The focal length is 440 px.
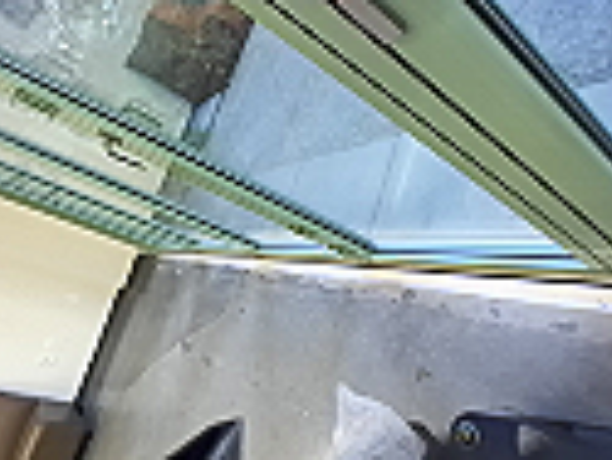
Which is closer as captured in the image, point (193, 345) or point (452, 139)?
point (452, 139)

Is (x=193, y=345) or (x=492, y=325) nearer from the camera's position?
(x=492, y=325)

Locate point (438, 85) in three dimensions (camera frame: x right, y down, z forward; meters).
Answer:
(0.173, -0.189, 0.573)

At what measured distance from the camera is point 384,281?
1.729 metres

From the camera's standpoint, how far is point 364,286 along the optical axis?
1.808 m

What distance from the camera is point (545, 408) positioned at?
42.11 inches

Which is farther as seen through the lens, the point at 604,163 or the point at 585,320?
the point at 585,320

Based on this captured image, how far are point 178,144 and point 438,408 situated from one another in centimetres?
109.6

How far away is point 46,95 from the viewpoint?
3.731 ft

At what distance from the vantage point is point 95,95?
1152 mm

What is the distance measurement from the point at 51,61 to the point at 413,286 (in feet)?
4.168

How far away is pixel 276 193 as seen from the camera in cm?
146.1

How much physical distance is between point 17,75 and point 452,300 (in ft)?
4.461

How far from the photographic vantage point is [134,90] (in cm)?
106.0

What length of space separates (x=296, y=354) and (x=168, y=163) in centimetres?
108.8

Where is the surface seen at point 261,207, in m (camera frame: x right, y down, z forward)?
(-0.147, -0.074, 1.494)

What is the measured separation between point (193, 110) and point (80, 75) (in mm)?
278

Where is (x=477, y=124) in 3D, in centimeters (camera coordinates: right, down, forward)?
(24.7, -15.2, 63.1)

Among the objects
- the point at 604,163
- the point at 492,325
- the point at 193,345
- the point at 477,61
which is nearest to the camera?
the point at 477,61

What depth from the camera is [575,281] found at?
113.2 cm

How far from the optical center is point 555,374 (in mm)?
1084

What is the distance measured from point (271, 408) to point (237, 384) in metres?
0.396

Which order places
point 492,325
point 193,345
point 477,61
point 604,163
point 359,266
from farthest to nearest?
point 193,345, point 359,266, point 492,325, point 604,163, point 477,61
